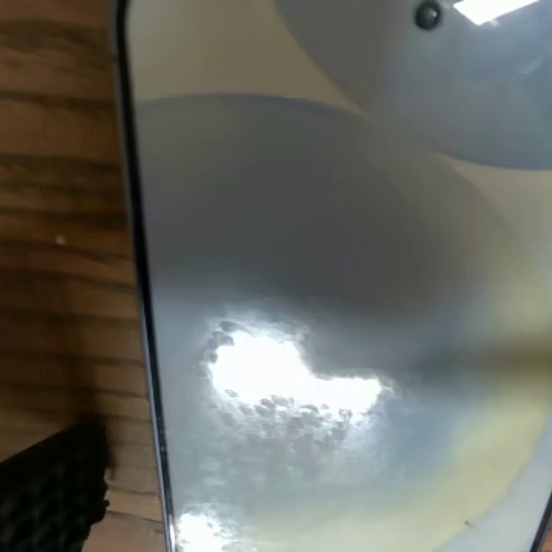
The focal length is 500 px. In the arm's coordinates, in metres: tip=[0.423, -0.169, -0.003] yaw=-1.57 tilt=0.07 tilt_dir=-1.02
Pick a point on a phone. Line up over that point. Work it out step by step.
Phone: at (405, 158)
Going straight down, the gripper lands at: (328, 453)
Error right in the image ≈ 0.011 m
Error up in the image ≈ 0.056 m
Image right, in the arm's axes = (cos(yaw), sin(yaw)) = (cos(-1.57), sin(-1.57)) = (0.001, -1.000)
Image up, in the arm's axes = (-sin(yaw), cos(yaw)) = (1.000, 0.001)
Move = error right · image right + error up · image up = 0.011 · (0.001, -1.000) + 0.056 · (1.000, 0.001) = (0.056, -0.011) m
Goal = tip + move = (0.423, -0.169) + (0.056, -0.011) = (0.479, -0.180) m
Length of the move = √(0.056² + (-0.011)²) = 0.057 m
Lined up before the move (within 0.02 m)? 0.057 ≥ 0.02, so no
